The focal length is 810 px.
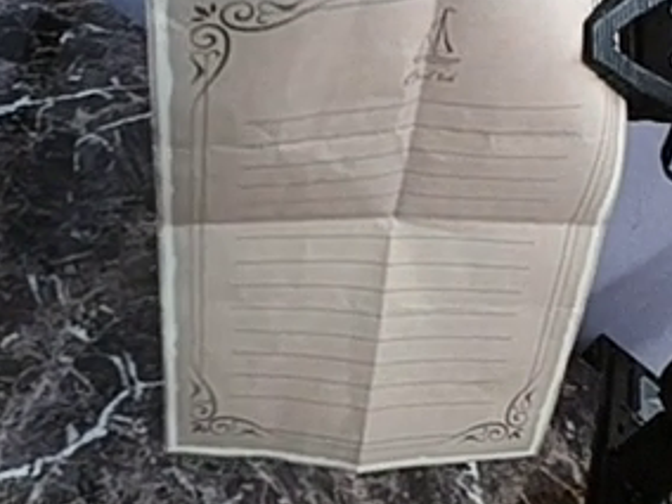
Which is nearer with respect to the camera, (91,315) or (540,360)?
(540,360)

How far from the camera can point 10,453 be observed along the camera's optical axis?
0.38 meters

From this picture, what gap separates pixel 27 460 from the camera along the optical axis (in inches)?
15.24

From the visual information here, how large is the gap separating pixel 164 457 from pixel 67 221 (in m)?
0.19

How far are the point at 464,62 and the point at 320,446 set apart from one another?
6.60 inches

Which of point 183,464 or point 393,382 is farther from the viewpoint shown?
point 183,464

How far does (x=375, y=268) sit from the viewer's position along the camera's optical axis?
11.80 inches

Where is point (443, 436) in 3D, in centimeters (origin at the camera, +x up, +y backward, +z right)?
(-7.8, -34.0, 4.7)

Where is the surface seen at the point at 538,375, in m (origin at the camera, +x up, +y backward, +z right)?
(-0.051, -0.333, 0.086)

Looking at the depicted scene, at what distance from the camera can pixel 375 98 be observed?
265mm

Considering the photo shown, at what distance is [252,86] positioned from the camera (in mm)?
255

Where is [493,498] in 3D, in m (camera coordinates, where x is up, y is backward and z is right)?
(-0.177, -0.570, 0.118)

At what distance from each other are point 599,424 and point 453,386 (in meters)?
0.46

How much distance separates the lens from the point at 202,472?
0.45 metres

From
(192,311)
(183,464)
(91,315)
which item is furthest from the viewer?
(91,315)

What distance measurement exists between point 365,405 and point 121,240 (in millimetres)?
286

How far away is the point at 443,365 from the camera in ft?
1.06

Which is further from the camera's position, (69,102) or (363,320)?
(69,102)

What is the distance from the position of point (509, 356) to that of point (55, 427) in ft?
0.79

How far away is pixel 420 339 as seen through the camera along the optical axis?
31.7 centimetres

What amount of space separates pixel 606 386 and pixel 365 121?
24.06 inches

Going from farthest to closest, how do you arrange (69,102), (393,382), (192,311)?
(69,102), (393,382), (192,311)

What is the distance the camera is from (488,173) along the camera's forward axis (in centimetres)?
28.9
